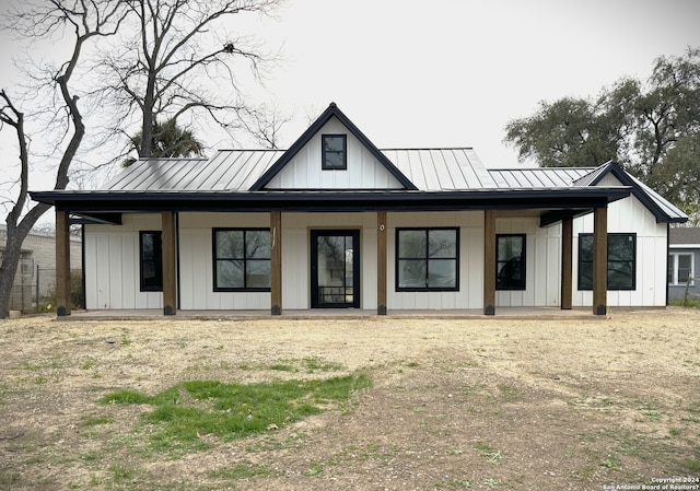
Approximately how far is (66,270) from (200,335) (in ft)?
14.7

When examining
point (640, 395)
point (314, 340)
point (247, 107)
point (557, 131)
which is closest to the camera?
point (640, 395)

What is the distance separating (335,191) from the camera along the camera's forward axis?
11461 mm

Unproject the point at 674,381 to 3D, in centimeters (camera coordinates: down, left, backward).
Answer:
(157, -374, -593)

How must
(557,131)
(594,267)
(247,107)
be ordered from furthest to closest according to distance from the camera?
1. (557,131)
2. (247,107)
3. (594,267)

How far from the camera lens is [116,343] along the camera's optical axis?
8.47m

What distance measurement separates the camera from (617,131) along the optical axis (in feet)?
103

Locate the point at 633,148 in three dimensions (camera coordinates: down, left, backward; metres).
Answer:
(-5.93, -17.30, -31.31)

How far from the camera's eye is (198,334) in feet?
30.9

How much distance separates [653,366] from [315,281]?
8030 millimetres

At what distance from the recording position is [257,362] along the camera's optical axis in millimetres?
6922

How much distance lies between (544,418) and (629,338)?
5.47 metres

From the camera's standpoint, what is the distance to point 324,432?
13.8 feet

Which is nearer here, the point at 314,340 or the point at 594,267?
the point at 314,340

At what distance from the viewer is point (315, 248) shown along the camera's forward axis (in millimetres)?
13094

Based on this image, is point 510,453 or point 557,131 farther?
point 557,131

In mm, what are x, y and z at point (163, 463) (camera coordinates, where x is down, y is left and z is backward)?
(1533, 1314, -3619)

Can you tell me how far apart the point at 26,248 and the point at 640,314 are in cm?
2014

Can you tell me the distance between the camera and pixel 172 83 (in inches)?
881

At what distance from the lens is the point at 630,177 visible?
47.3 ft

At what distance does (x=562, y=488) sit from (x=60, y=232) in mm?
11649

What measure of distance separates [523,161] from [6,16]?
29.5 m

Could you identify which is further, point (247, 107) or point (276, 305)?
point (247, 107)
